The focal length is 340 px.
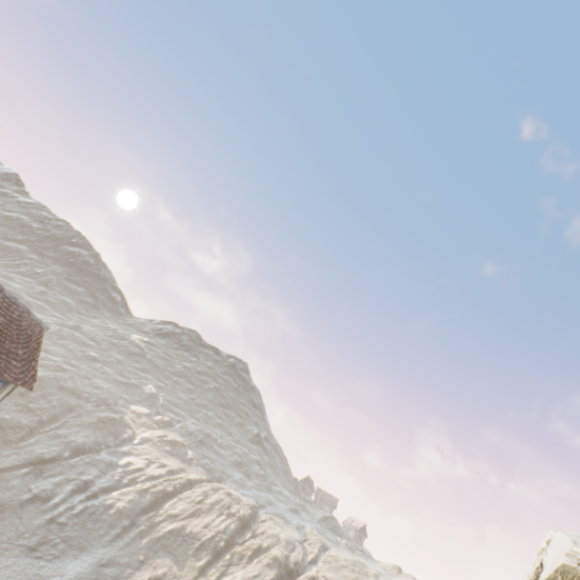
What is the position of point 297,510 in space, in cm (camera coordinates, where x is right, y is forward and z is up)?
(153, 6529, -4291)

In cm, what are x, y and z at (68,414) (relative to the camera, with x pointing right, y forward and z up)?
(-2993, 4607, -1701)

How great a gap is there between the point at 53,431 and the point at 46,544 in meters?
15.8

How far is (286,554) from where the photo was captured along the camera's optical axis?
133 feet

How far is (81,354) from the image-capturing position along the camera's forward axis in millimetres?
66051

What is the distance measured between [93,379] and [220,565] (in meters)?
39.4

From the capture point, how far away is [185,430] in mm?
64394

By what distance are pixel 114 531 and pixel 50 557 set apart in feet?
19.7

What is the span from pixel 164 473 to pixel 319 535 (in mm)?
26627

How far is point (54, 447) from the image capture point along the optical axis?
37863 millimetres

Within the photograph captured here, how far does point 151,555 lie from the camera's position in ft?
106

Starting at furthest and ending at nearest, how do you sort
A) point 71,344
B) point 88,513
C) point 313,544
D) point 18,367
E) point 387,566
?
point 71,344, point 387,566, point 313,544, point 88,513, point 18,367

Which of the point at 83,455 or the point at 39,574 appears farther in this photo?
the point at 83,455

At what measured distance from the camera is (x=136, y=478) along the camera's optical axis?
136ft

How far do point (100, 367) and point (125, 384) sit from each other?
5.87m

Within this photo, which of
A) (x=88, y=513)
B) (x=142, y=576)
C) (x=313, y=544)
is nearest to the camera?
(x=142, y=576)

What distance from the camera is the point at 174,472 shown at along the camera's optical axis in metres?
48.0

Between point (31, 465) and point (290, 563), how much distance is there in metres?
30.2

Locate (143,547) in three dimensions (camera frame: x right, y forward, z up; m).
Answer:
(-14.05, 32.60, -24.96)

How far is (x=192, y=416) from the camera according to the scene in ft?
255

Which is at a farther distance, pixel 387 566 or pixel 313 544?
pixel 387 566

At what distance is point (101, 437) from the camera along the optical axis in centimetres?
4550

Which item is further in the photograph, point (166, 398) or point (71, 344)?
point (166, 398)
